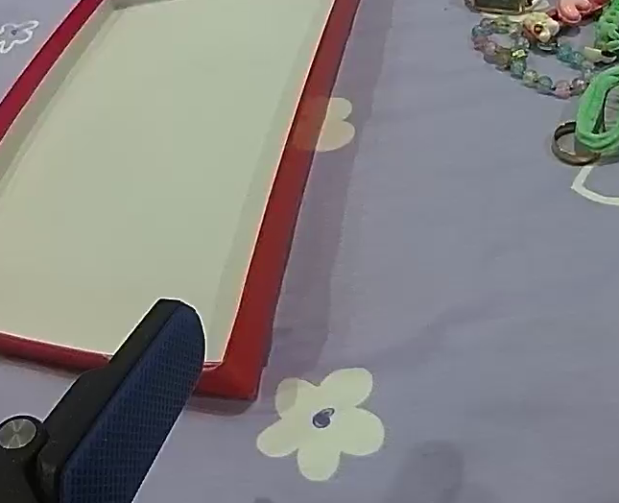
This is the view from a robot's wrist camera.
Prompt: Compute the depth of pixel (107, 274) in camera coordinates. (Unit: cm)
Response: 26.7 cm

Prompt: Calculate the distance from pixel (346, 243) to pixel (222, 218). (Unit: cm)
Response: 6.2 cm

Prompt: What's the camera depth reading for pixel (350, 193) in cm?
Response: 25.6 cm

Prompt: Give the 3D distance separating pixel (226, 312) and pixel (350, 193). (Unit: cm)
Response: 7.4 cm

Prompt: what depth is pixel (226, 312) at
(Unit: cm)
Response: 23.8 cm

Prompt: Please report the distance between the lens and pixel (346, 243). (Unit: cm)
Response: 24.1 cm

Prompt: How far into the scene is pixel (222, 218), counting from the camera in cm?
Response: 26.7 cm

